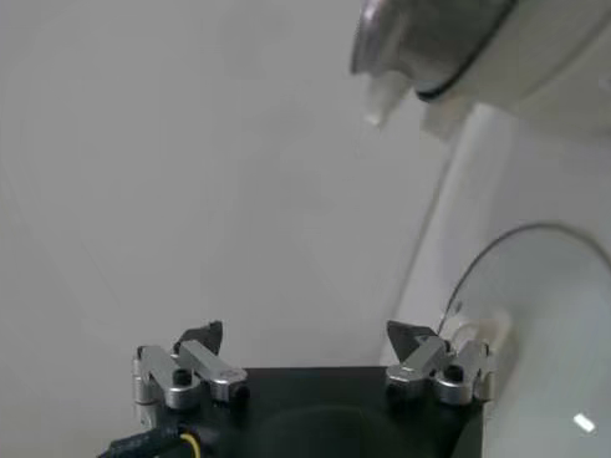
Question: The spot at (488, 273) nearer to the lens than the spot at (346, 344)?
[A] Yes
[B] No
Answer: A

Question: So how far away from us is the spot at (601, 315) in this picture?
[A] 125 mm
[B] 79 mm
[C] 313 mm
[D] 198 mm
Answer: C

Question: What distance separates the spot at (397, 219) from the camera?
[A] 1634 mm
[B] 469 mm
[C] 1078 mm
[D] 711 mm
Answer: D

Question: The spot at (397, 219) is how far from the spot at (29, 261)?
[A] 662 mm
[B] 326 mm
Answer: A

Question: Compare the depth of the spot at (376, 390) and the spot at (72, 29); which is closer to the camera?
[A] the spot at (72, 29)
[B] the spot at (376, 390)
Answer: B

